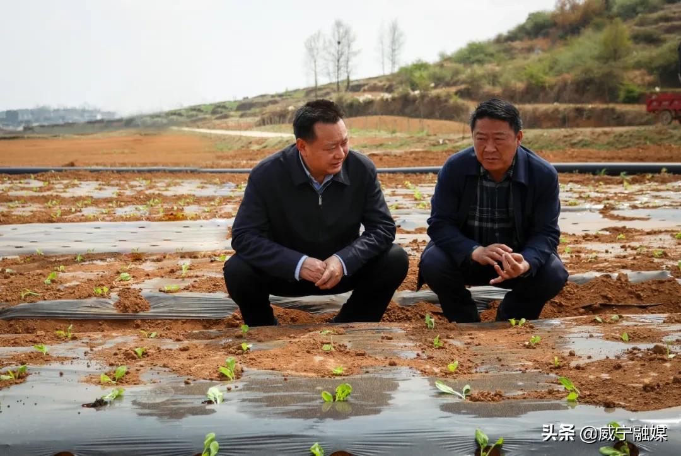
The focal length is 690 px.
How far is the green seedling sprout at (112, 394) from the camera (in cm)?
216.6
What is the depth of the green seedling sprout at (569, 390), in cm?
216.0
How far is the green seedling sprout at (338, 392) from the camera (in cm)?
212.9
